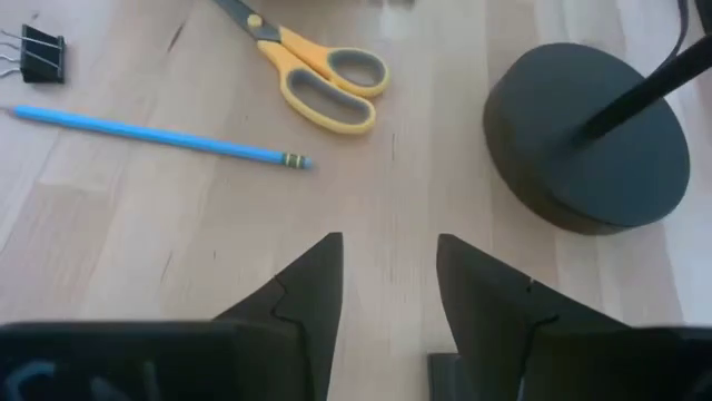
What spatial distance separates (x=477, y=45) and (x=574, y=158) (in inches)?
4.97

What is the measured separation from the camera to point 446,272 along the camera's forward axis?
97mm

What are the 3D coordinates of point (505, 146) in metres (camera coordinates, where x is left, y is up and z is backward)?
(-0.105, 0.037, -0.250)

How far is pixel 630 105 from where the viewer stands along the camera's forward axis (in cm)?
23.7

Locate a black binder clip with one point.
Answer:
(40, 56)

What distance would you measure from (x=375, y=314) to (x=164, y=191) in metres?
0.14

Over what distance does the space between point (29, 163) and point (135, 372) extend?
0.786 ft

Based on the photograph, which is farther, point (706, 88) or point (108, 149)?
point (706, 88)

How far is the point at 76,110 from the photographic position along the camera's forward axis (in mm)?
220

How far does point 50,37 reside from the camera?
22.9 centimetres

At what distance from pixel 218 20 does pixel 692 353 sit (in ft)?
0.99

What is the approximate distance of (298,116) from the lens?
0.812ft

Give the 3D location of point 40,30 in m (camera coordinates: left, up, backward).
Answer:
(0.206, 0.111, -0.234)

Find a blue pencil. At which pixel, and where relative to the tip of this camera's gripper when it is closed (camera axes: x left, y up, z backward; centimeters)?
[156, 133], offset (13.3, 5.9, -11.1)

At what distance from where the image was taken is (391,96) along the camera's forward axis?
0.27 meters

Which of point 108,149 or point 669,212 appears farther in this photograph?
point 669,212

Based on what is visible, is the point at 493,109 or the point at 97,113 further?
the point at 493,109

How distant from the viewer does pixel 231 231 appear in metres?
0.21

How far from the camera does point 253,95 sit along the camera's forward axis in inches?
9.71
